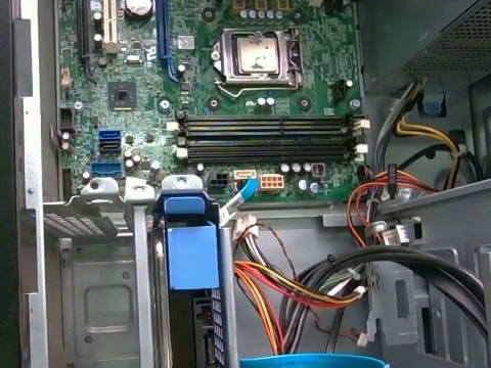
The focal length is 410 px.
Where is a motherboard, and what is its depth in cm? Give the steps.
Position in the image: (270, 145)
Edge pixels: (59, 97), (360, 97)
Apparent span = 360 - 59 = 301 px
Real span ≈ 24.9 cm
Distance = focal length × real span / apparent span = 410 × 24.9 / 301 = 33.9 cm
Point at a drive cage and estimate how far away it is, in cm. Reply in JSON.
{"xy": [101, 300], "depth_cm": 32.2}
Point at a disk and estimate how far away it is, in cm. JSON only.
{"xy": [193, 253], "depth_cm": 17.3}
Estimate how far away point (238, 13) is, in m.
0.334
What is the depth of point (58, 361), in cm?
28.2
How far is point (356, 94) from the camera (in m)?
0.342
